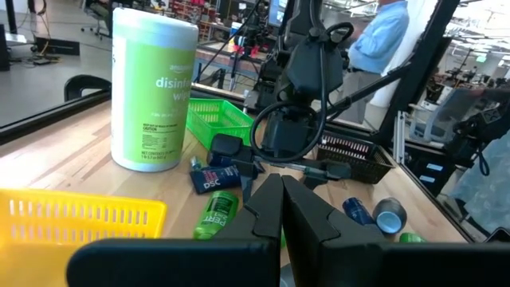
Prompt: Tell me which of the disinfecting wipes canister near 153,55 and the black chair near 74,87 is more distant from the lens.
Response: The black chair.

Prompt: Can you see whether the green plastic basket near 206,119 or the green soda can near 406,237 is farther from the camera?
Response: The green plastic basket.

